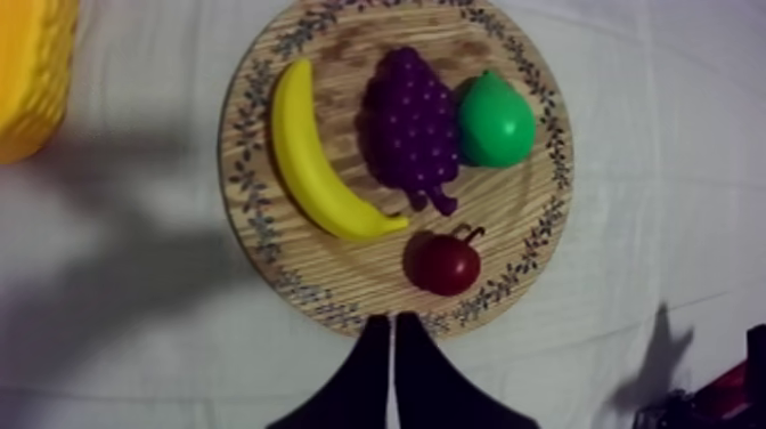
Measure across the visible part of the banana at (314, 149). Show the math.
Actual size ~ 13.4 cm
Edges: (277, 89), (369, 238)
Size in pixels = sqrt((369 - 277)**2 + (238 - 89)**2) = 175 px
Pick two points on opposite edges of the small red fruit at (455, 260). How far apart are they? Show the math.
Actual size ~ 5.3 cm
Edges: (415, 257), (480, 263)
Size in pixels = sqrt((480 - 415)**2 + (263 - 257)**2) = 65 px
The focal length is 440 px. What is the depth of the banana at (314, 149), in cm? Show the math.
Depth = focal length * actual size / size in pixels = 440 * 13.4 / 175 = 33.7 cm
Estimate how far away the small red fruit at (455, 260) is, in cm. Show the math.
Depth = focal length * actual size / size in pixels = 440 * 5.3 / 65 = 35.9 cm
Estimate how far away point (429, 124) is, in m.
0.326
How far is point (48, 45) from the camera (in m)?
0.207
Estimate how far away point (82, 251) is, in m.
0.300
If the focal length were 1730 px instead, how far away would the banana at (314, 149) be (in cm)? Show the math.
Depth = focal length * actual size / size in pixels = 1730 * 13.4 / 175 = 132.5 cm
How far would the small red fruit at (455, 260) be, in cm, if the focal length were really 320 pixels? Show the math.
Depth = focal length * actual size / size in pixels = 320 * 5.3 / 65 = 26.1 cm
